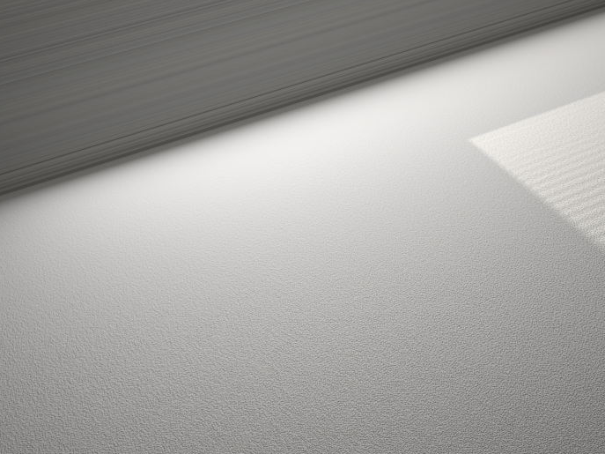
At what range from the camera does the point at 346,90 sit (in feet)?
12.9

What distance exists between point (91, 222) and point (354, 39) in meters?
1.71

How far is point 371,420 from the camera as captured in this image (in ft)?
5.64

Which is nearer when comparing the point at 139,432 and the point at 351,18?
the point at 139,432

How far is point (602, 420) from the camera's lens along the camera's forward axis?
1615mm

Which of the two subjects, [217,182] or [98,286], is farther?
[217,182]

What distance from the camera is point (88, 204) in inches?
124

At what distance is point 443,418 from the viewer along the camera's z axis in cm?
169

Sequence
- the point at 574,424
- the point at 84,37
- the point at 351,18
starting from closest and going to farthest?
the point at 574,424, the point at 84,37, the point at 351,18

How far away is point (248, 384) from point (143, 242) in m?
0.97

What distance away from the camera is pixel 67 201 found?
321 centimetres

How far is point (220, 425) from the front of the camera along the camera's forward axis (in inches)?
70.3

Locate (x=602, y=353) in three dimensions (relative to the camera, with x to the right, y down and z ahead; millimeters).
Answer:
(652, 269, 1795)

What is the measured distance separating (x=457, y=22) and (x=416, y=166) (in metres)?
1.56

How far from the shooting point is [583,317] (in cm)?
192

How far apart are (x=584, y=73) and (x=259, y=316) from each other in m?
2.13

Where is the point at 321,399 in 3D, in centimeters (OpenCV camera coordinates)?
(4, 38, 181)

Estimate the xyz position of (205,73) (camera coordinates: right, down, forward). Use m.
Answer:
(-0.46, -0.73, 3.64)

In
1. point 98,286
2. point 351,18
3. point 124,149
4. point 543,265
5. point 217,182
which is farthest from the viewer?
point 351,18

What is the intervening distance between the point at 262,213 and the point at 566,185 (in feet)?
3.30

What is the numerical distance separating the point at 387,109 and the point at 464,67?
2.08 feet

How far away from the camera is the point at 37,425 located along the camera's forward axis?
1892 millimetres

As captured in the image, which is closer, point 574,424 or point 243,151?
point 574,424
